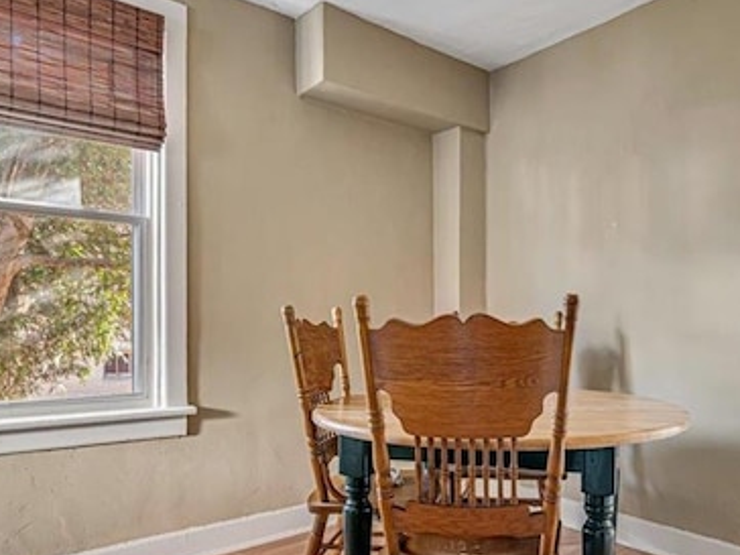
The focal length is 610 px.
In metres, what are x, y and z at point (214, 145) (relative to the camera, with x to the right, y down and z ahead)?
(-0.67, -0.58, 2.92)

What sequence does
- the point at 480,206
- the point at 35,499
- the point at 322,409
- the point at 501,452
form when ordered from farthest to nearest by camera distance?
the point at 480,206, the point at 35,499, the point at 322,409, the point at 501,452

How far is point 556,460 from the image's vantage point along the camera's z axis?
4.24ft

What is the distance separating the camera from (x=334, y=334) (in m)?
2.40

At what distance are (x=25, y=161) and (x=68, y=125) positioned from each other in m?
0.21

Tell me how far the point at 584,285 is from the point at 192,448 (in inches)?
79.4

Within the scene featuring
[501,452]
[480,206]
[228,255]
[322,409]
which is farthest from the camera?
[480,206]

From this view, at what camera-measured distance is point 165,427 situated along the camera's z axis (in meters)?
2.67

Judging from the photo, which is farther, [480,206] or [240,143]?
[480,206]

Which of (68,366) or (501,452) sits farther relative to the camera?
(68,366)

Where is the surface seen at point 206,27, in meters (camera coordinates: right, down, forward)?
(-0.70, -1.10, 2.94)

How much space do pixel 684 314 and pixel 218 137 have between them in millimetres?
2240

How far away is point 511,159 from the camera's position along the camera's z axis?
3.45 meters

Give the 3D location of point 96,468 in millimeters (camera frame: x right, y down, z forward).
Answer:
(-1064, 769, 2523)

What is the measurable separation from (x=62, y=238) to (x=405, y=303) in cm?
167

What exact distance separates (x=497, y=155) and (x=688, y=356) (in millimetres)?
1625

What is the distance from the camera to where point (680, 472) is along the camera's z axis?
8.04ft

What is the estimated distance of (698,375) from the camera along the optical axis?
7.99ft

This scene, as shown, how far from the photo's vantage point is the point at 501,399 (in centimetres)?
129

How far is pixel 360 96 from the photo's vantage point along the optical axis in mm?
3155

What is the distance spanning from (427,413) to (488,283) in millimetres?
2308

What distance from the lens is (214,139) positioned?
9.58 ft

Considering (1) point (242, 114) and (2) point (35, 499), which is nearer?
(2) point (35, 499)
